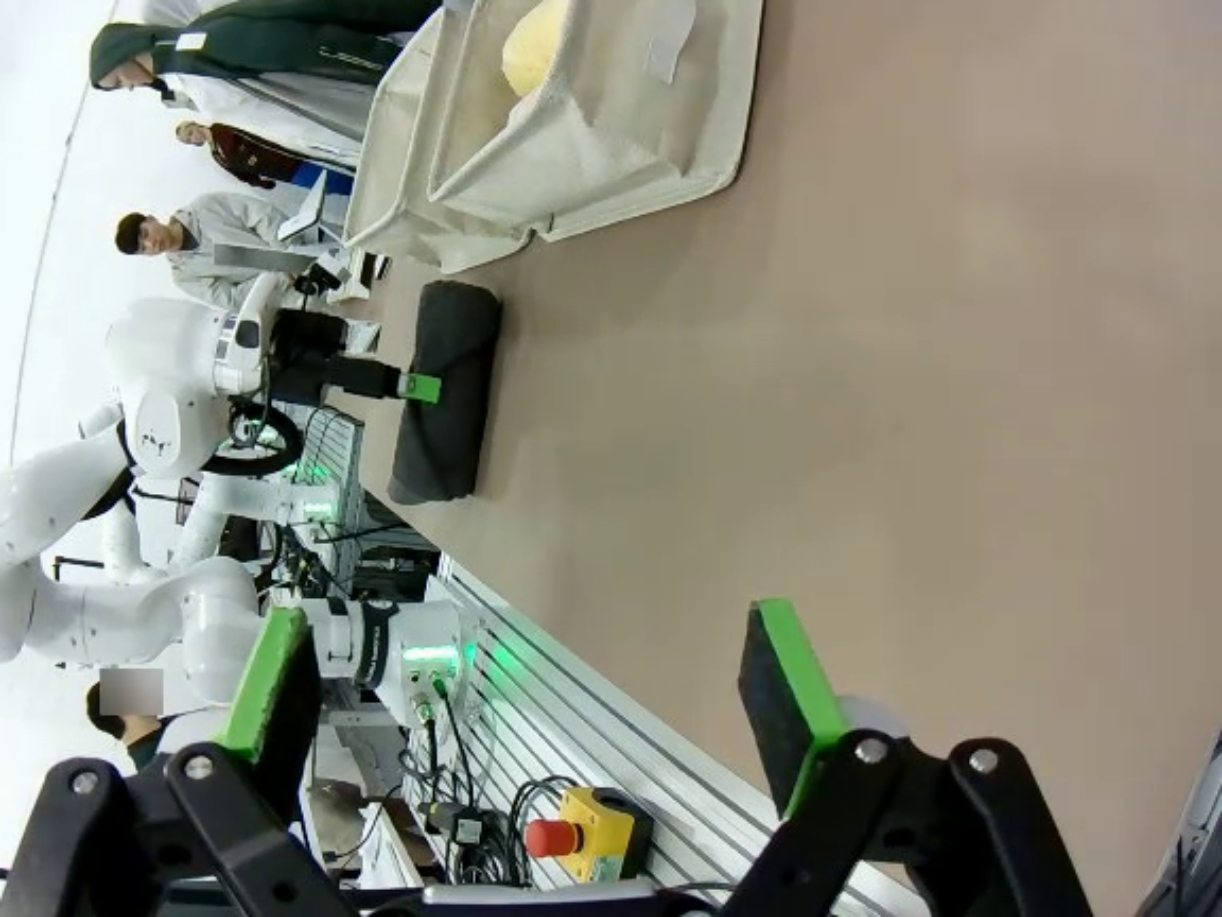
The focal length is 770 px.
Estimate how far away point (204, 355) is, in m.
0.663
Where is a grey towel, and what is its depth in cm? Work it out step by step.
Pixel: (448, 398)
Edge pixels: (430, 501), (465, 284)
Size in pixels = √((465 − 430)² + (501 − 284)²) = 220 px
Real size ≈ 21.0 cm
Depth = focal length × real size ÷ size in pixels = 770 × 21.0 ÷ 220 = 73.5 cm
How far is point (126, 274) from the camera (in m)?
4.247
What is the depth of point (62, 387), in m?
4.051
